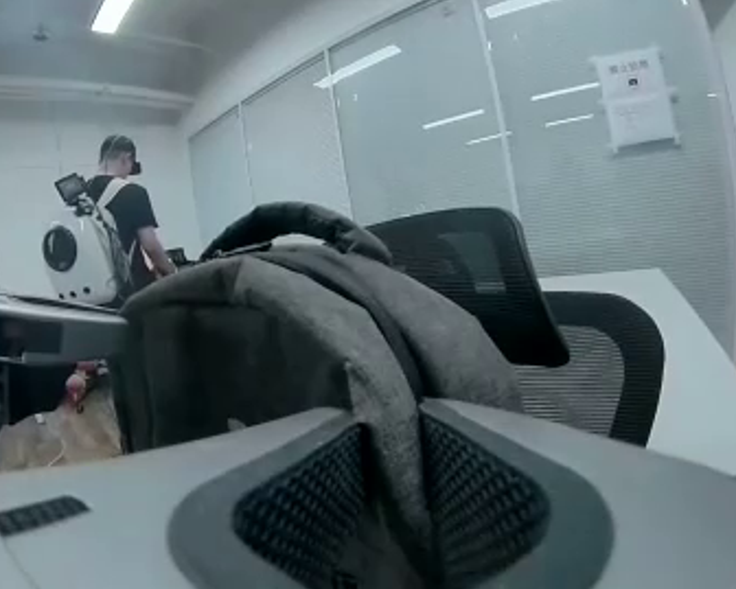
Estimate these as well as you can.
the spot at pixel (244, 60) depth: 2.52 m.
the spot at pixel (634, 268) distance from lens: 1.31 m.
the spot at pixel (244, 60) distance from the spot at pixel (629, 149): 3.14 m.
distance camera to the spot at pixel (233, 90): 2.71 m.
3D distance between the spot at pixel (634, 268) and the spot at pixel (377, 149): 1.62 m.
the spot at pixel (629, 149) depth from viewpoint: 1.17 m.
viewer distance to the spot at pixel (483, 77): 1.46 m.
